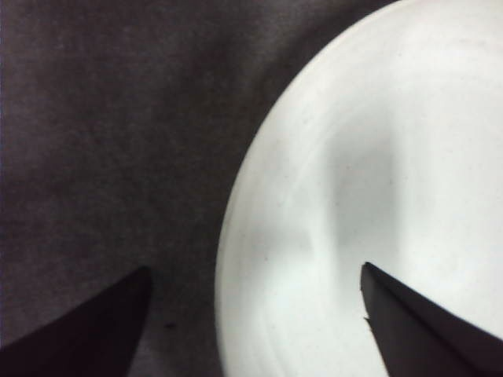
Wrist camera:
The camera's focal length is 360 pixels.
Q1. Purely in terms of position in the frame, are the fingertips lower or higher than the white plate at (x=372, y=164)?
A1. The fingertips are lower in the frame.

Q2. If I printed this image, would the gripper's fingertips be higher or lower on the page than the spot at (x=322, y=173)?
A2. The gripper's fingertips are lower in the image.

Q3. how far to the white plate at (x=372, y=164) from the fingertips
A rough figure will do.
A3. My estimate: 6cm.

